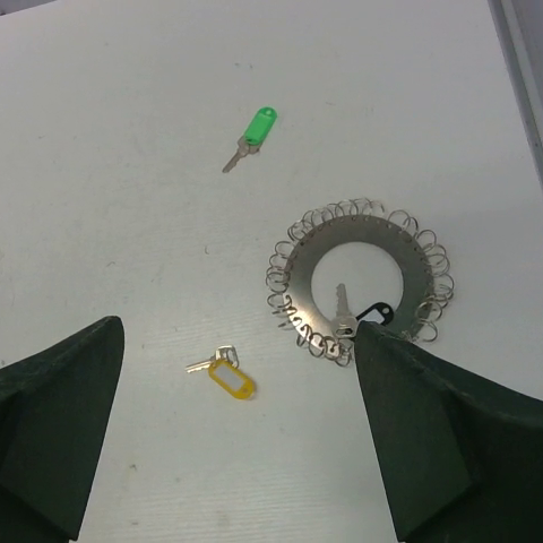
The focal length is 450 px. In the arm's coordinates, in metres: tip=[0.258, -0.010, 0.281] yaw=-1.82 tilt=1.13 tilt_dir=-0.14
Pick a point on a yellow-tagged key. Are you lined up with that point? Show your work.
Yellow-tagged key: at (241, 387)
Where the gripper would land, going straight down: (309, 363)
Offset right in the picture ≈ -0.062 m
Offset up in the picture ≈ -0.022 m
Picture right, in the arm's axes = (cos(yaw), sin(yaw)) = (cos(-1.82), sin(-1.82)) = (-0.247, -0.969)
Picture up, in the arm's axes = (-sin(yaw), cos(yaw)) = (0.969, -0.247)
Move = offset right · picture right + offset up · picture up = -0.062 · (-0.247, -0.969) + (-0.022) · (0.969, -0.247) = (-0.006, 0.066) m
Goal = tip + move = (0.258, -0.010) + (-0.006, 0.066) = (0.252, 0.056) m
Length of the move = √((-0.006)² + 0.066²) = 0.066 m
Lined up (within 0.02 m)? 0.066 ≥ 0.02, so no
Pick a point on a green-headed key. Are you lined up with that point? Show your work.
Green-headed key: at (256, 132)
Where the gripper would land, going straight down: (309, 363)
Offset right in the picture ≈ -0.050 m
Offset up in the picture ≈ 0.243 m
Picture right, in the arm's axes = (cos(yaw), sin(yaw)) = (cos(-1.82), sin(-1.82)) = (-0.247, -0.969)
Picture up, in the arm's axes = (-sin(yaw), cos(yaw)) = (0.969, -0.247)
Move = offset right · picture right + offset up · picture up = -0.050 · (-0.247, -0.969) + 0.243 · (0.969, -0.247) = (0.248, -0.012) m
Goal = tip + move = (0.258, -0.010) + (0.248, -0.012) = (0.506, -0.022) m
Length of the move = √(0.248² + (-0.012)²) = 0.248 m
Lined up (within 0.02 m)? 0.248 ≥ 0.02, so no
